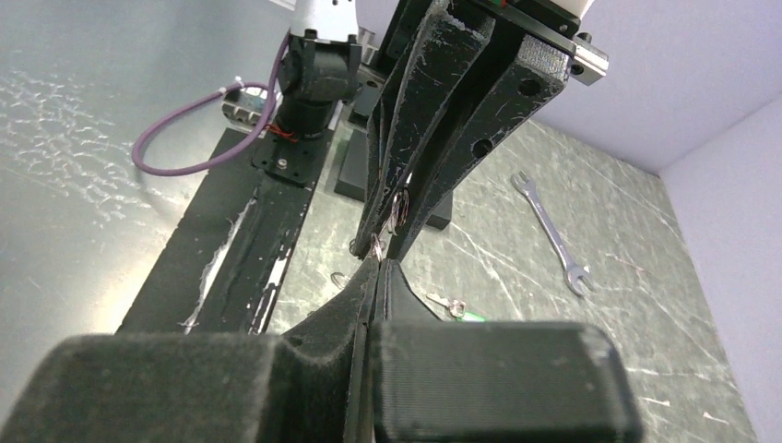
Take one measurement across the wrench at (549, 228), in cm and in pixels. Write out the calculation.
Actual span ≈ 21.3 cm
Edge pixels: (519, 172), (582, 287)
Span in the image = √((582 − 519)² + (287 − 172)²) = 131 px
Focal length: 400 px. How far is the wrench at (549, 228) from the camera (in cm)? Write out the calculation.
Distance from the camera = focal length × actual span / span in the image = 400 × 21.3 / 131 = 65.0 cm
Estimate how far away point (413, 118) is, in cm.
16.0
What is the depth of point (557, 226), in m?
0.653
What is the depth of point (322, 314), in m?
0.094
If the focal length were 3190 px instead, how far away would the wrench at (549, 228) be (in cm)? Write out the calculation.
Distance from the camera = focal length × actual span / span in the image = 3190 × 21.3 / 131 = 518.7 cm
